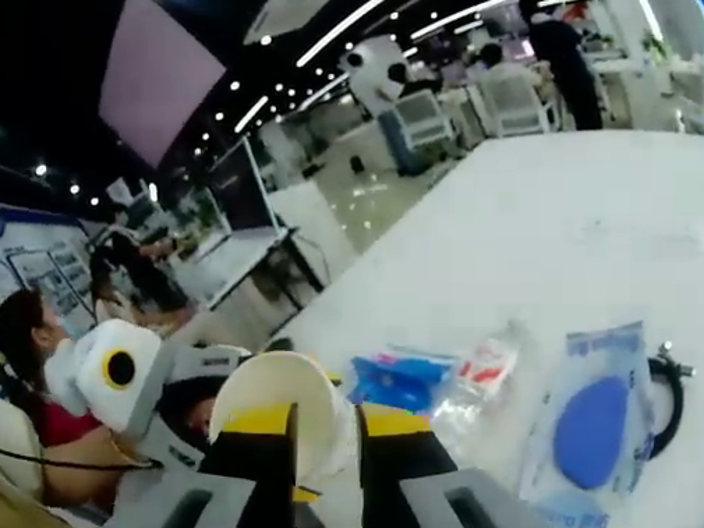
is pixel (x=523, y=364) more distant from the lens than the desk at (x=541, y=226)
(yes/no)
No
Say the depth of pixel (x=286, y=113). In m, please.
4.63
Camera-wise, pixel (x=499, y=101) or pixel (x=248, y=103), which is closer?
pixel (x=499, y=101)
